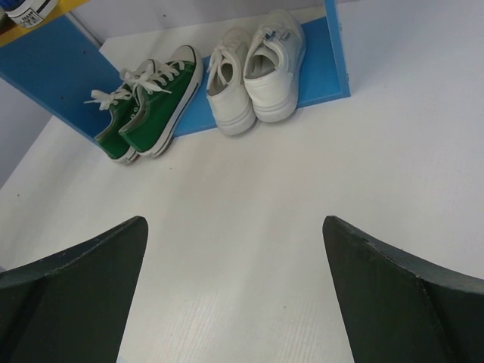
Query: How far is the green shoe at 148,132 from where the fingertips are?
Result: 17.0 in
